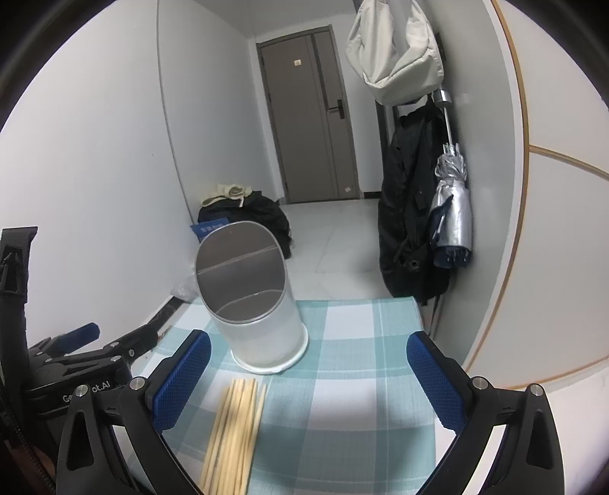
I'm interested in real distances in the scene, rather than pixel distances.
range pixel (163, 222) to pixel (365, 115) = 2.04 metres
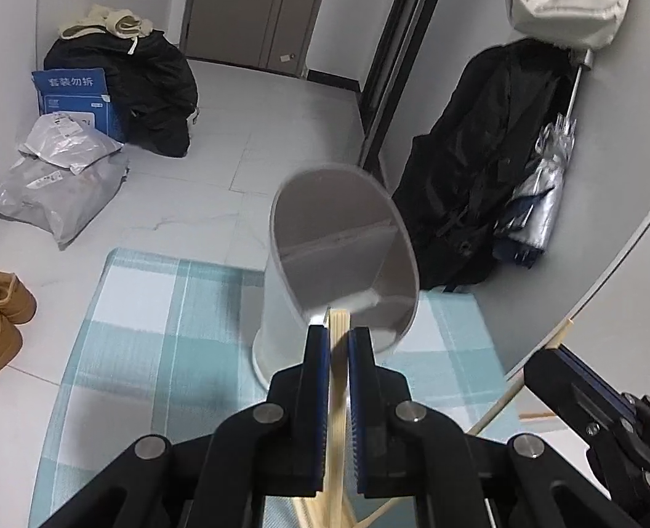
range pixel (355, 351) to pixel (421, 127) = 1.11 metres
